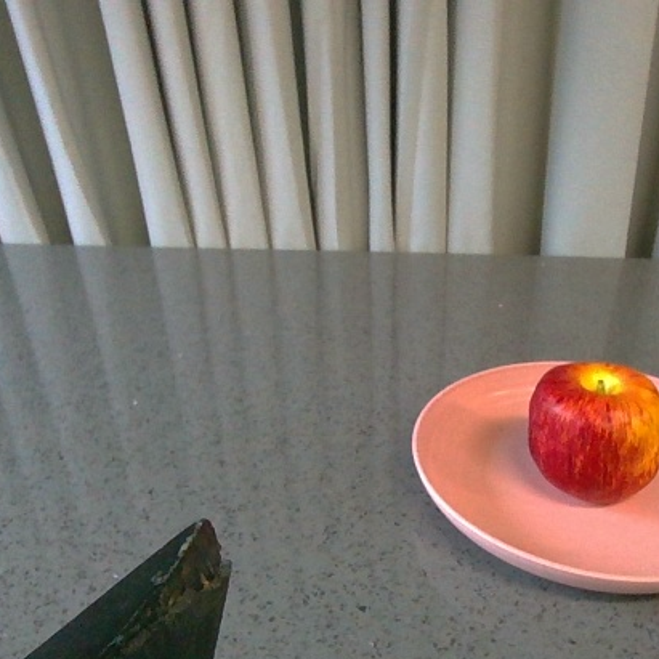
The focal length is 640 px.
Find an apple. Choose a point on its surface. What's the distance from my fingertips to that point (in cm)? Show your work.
Where the fingertips would meet: at (475, 528), depth ~ 10.2 cm
Apple: at (597, 425), depth ~ 30.4 cm
Forward = object depth - fingertip depth = 30.4 - 10.2 = 20.2 cm
Right of the fingertips ~ 7.5 cm
Down from the fingertips ~ -0.6 cm
Distance = sqrt(forward**2 + right**2 + down**2) = sqrt(20.2**2 + 7.5**2 + (-0.6)**2) = 21.6 cm
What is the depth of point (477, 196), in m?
0.68
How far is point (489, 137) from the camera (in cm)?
64.9
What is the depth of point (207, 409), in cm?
42.1
